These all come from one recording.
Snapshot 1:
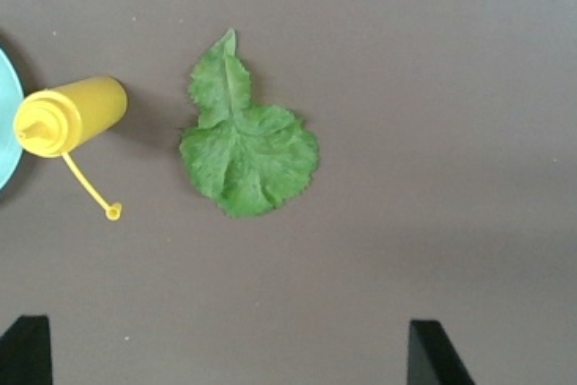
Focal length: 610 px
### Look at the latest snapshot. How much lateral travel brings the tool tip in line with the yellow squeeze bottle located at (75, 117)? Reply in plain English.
12.7 cm to the left to line up with the yellow squeeze bottle located at (75, 117).

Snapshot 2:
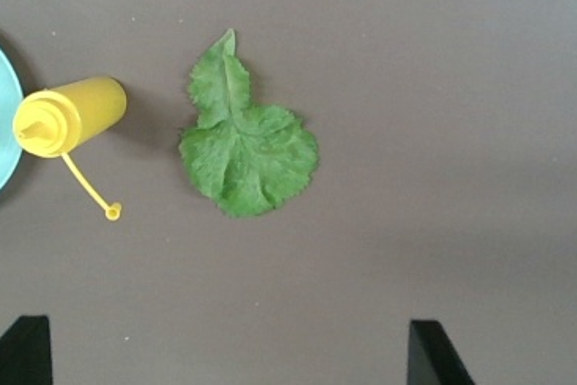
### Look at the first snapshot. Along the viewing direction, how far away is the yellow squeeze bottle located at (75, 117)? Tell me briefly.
About 42.7 cm.

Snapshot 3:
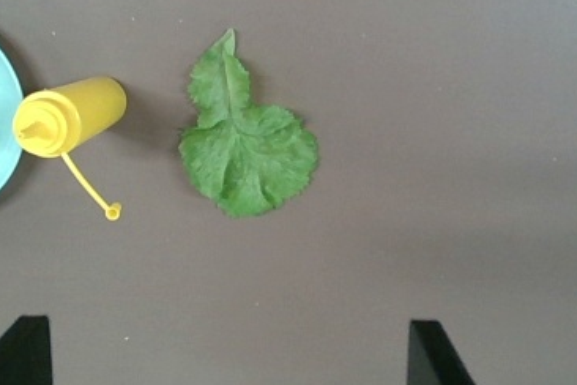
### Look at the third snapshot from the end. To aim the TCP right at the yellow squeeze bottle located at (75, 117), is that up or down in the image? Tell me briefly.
In the picture, up.

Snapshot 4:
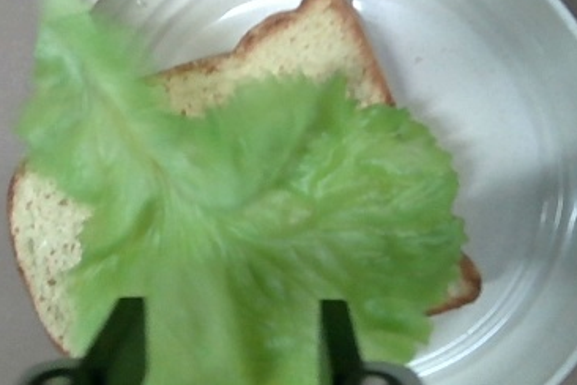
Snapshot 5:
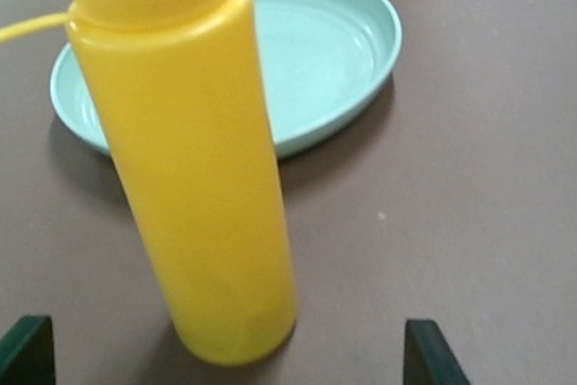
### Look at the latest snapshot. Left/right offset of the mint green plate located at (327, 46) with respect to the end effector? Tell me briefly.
Roughly 4.4 cm to the right.

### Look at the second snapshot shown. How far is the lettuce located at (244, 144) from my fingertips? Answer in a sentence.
The gap is 39.6 cm.

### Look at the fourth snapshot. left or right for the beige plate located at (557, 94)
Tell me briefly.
Looks like right.

